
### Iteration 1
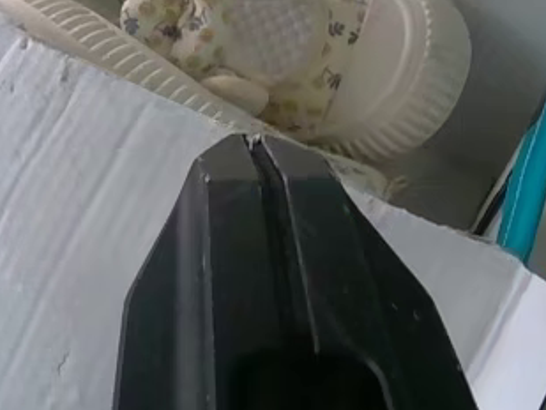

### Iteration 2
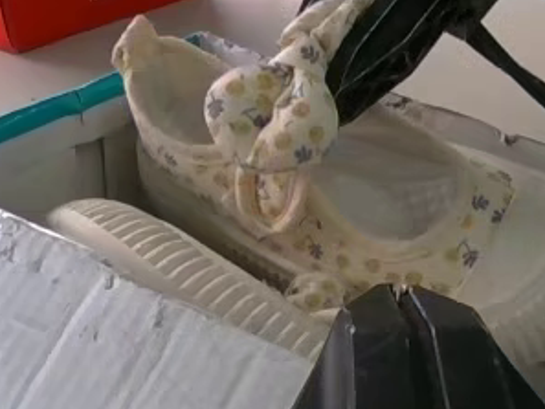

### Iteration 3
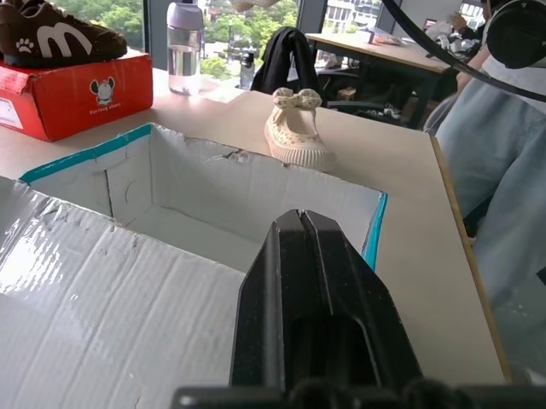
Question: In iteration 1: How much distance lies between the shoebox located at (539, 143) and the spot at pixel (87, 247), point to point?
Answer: 4.6 inches

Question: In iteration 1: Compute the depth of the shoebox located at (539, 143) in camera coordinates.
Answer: 7.4 inches

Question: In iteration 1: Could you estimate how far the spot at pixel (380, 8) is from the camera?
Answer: 9.3 inches

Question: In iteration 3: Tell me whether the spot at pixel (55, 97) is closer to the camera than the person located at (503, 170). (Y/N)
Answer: Y

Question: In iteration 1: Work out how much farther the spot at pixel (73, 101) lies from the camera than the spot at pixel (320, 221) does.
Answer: 3.8 inches

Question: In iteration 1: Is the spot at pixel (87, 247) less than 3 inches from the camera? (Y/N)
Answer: N

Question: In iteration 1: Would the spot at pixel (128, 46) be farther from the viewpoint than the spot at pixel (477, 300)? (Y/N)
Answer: Y

